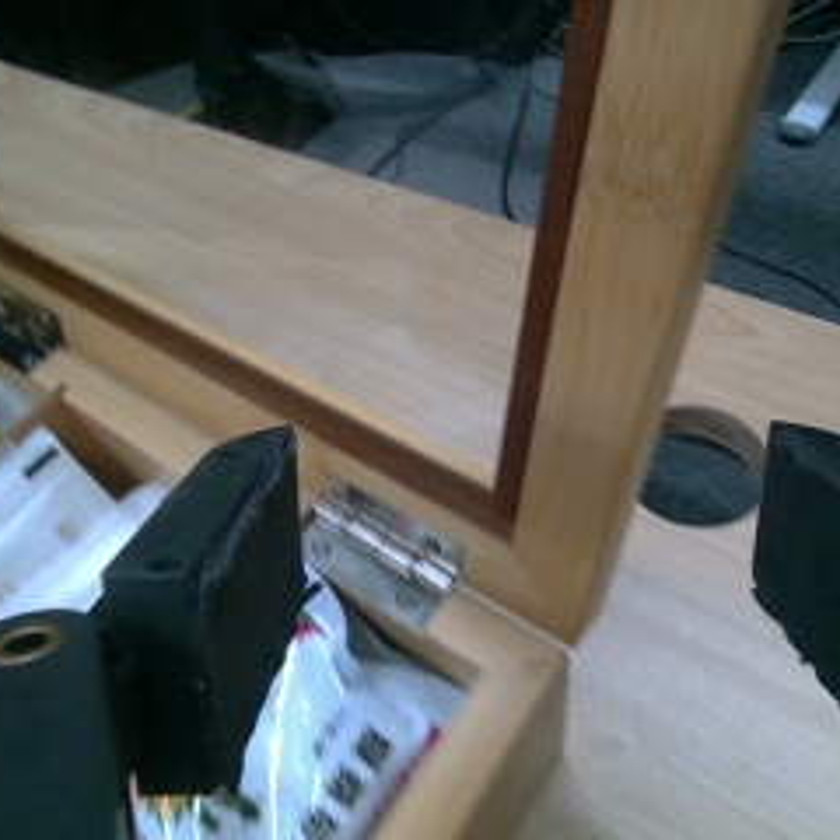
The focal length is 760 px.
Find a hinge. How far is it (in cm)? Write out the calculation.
Pixel: (369, 547)
Opposite edges: (360, 592), (400, 514)
Apparent span = sqrt((400 - 360)^2 + (592 - 514)^2) = 88 px
Actual span ≈ 1.9 cm
Depth = focal length * actual span / apparent span = 760 * 1.9 / 88 = 16.4 cm
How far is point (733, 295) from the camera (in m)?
0.305
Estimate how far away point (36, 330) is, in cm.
21.5
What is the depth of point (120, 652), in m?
0.066
